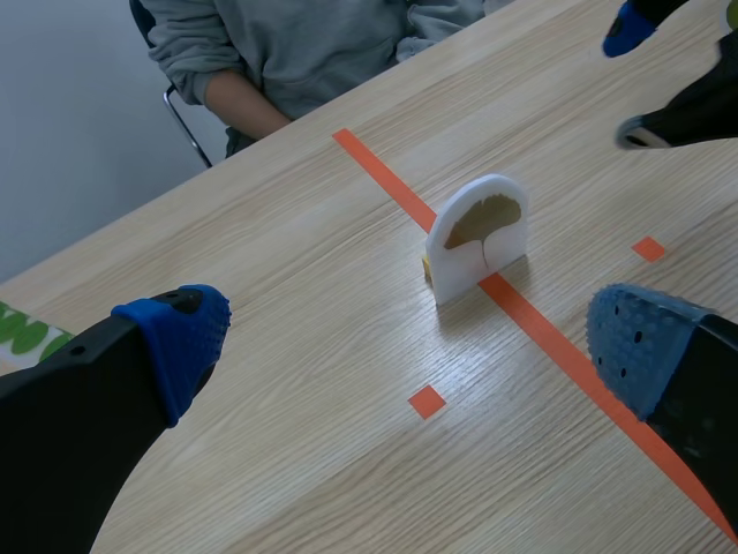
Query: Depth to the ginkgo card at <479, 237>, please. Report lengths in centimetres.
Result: Approximately 32.8 centimetres.
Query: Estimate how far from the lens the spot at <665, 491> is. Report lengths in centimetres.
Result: The depth is 26.4 centimetres.
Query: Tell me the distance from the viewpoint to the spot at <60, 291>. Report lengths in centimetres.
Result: Estimated at 46.9 centimetres.
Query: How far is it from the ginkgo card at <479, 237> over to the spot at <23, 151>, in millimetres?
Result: It comes to 869 millimetres.
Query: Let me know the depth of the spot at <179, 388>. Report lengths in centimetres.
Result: About 9.1 centimetres from the camera.
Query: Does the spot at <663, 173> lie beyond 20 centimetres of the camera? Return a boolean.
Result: True
